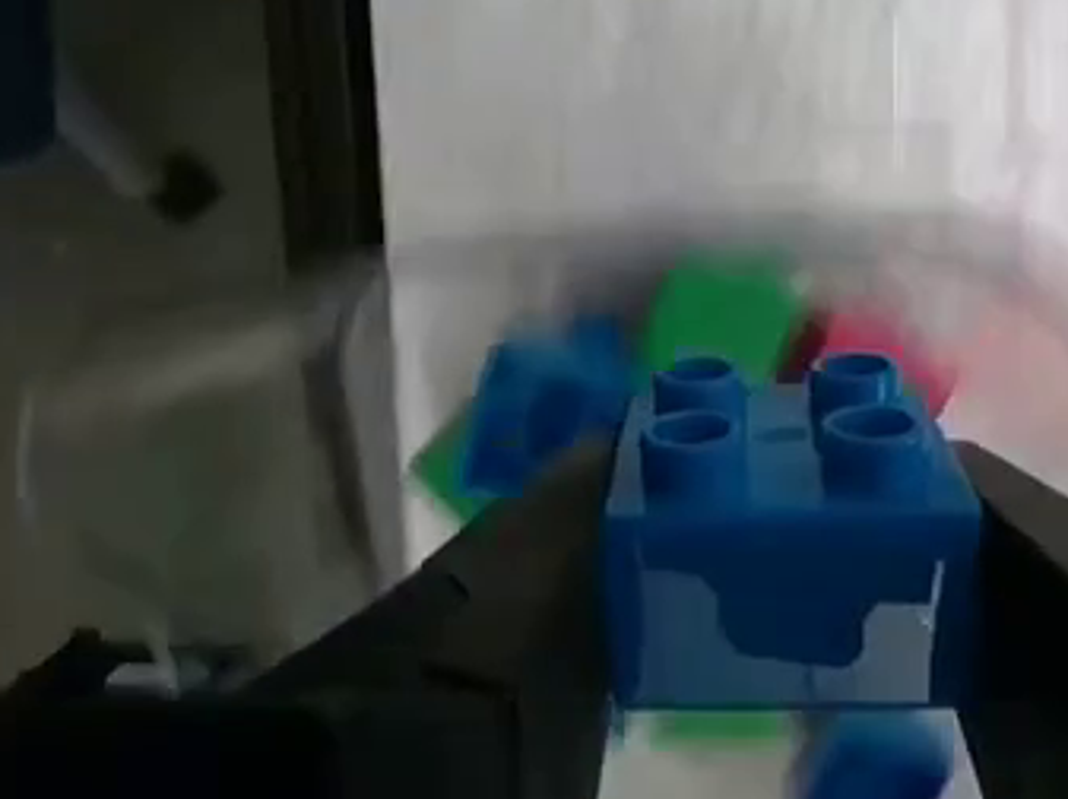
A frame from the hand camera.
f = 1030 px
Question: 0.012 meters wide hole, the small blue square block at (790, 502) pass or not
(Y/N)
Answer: N.

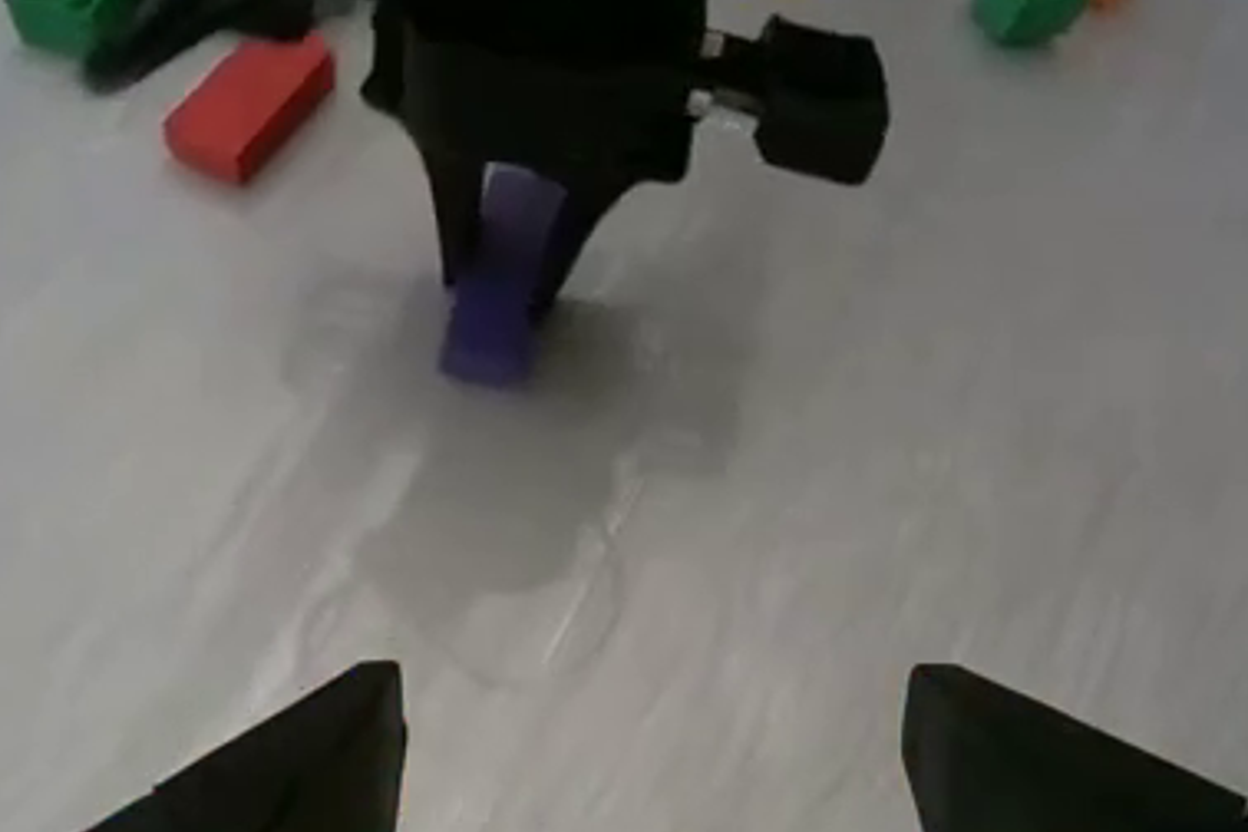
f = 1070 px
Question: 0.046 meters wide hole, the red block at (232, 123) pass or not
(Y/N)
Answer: Y.

